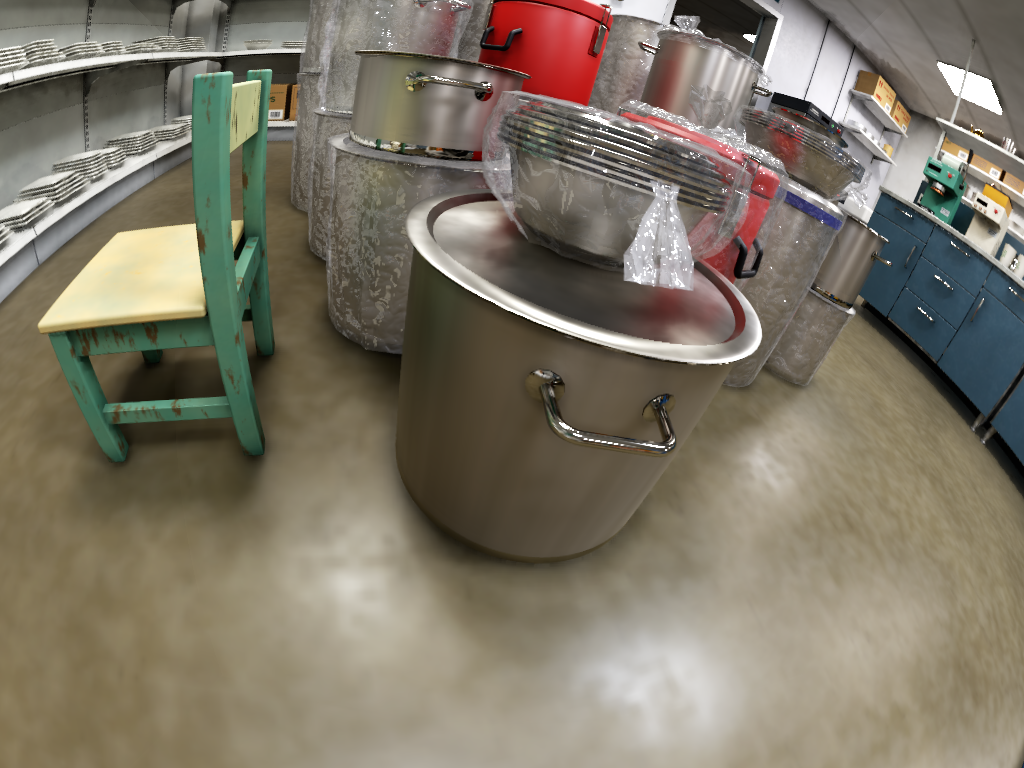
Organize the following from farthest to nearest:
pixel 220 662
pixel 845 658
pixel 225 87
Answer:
pixel 845 658
pixel 220 662
pixel 225 87

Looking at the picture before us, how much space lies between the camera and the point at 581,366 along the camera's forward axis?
1.033ft

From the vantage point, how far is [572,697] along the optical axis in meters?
0.377

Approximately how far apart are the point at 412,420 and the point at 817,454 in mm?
921

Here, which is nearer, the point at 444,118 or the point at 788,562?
the point at 444,118

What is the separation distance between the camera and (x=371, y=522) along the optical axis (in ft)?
1.630

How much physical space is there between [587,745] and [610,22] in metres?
1.341

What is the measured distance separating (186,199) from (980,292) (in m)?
3.765

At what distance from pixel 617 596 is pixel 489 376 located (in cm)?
34.5

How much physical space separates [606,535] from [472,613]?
0.193m

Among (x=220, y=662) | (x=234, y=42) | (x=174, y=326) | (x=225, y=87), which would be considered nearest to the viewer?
(x=225, y=87)

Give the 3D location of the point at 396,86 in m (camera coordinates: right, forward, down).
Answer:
(-0.165, 0.497, -0.426)

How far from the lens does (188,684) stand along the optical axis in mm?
273

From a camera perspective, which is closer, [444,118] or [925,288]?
[444,118]

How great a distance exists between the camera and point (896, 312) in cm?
184.8

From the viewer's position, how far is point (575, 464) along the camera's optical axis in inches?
14.98

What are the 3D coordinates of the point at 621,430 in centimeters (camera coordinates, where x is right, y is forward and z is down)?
(9.3, 35.6, 4.0)

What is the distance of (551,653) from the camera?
1.366 feet

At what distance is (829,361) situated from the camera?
1317 millimetres

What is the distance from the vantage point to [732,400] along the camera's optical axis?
2.999ft

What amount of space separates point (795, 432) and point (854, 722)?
0.683 metres

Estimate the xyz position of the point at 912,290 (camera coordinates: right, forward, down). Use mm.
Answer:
(2384, 1724, -556)
